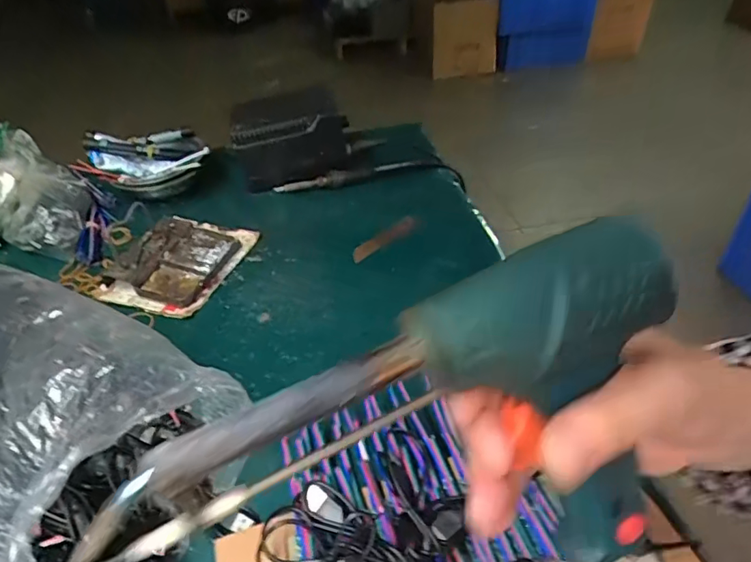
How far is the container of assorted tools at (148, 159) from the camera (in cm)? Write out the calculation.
Endpoints: (70, 166), (203, 160)
Physical size ≈ 17.2 cm
Size in the image = √((203 - 70)² + (166 - 160)²) = 133 px
Focal length ≈ 520 px
Distance = focal length · physical size / size in the image = 520 · 17.2 / 133 = 67.2 cm
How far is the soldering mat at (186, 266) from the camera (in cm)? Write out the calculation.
Endpoints: (94, 294), (259, 233)
Physical size ≈ 19.5 cm
Size in the image = √((259 - 94)² + (294 - 233)²) = 176 px
Distance = focal length · physical size / size in the image = 520 · 19.5 / 176 = 57.6 cm
